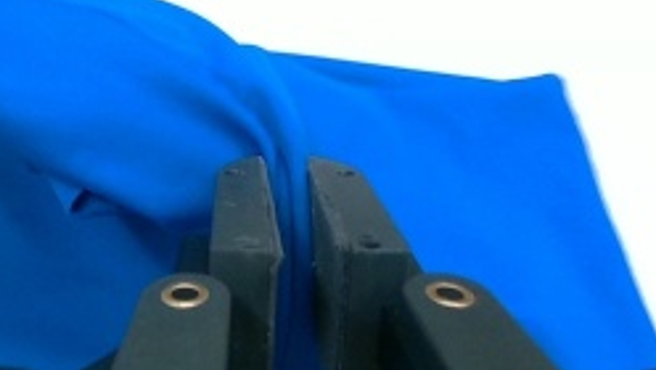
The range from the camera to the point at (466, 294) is 3 in.
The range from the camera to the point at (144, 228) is 6 in.
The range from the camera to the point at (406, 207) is 7 in.
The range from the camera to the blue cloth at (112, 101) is 5 in.
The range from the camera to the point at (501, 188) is 7 in.
